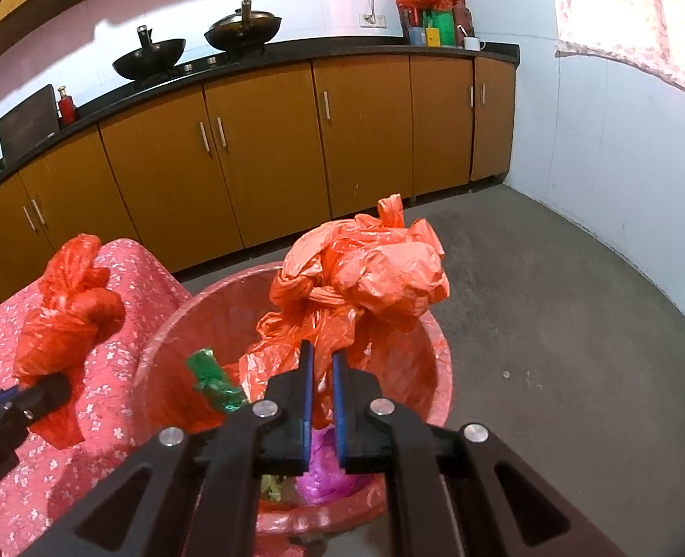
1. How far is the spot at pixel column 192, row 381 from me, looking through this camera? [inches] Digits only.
11.2
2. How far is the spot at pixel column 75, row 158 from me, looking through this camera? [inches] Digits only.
25.7
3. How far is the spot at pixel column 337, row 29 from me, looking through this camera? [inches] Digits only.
48.0
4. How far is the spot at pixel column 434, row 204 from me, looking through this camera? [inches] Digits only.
56.6
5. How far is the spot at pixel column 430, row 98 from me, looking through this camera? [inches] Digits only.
43.1
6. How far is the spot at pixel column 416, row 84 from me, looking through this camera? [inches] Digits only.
40.6
